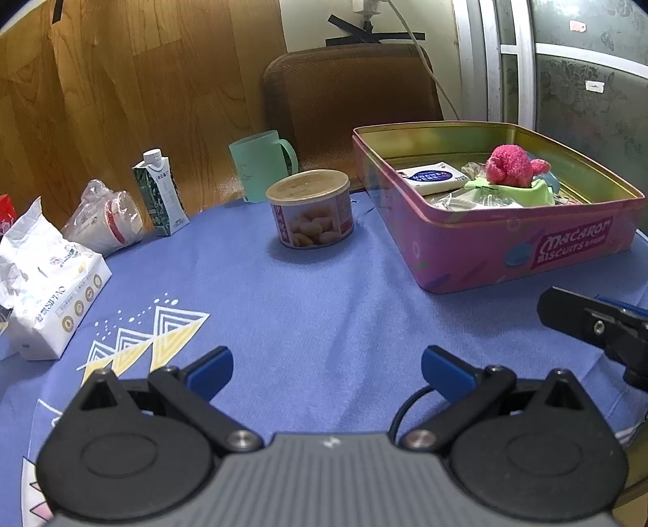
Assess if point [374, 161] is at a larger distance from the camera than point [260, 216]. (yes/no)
No.
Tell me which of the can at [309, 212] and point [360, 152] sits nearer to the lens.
The can at [309, 212].
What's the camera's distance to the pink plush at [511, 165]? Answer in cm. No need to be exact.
Approximately 25 centimetres.
